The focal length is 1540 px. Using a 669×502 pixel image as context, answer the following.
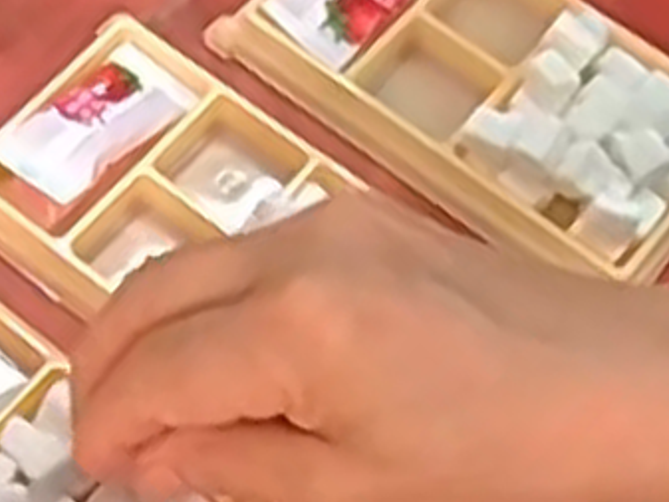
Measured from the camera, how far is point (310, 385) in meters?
0.295

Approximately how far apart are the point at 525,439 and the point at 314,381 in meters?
0.043

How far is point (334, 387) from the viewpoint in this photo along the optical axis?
294mm

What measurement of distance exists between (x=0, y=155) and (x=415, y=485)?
15.4 cm

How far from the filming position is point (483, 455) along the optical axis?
301 mm

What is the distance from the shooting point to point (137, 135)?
0.407 metres

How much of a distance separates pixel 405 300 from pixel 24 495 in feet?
0.357

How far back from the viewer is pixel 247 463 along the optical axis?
1.039ft

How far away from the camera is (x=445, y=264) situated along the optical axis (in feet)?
1.003

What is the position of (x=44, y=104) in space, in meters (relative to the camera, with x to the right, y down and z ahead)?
(-0.077, -0.039, 0.407)

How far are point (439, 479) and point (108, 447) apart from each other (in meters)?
0.074

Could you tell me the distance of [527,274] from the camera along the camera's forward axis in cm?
31.1

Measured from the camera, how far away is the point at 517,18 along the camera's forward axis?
0.453 meters

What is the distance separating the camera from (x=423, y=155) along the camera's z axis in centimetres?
42.0

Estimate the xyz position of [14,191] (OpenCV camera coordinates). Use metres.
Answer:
(-0.082, -0.015, 0.392)

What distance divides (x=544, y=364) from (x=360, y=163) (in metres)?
0.136

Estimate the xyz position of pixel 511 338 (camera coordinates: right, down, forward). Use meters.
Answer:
(0.034, 0.017, 0.301)
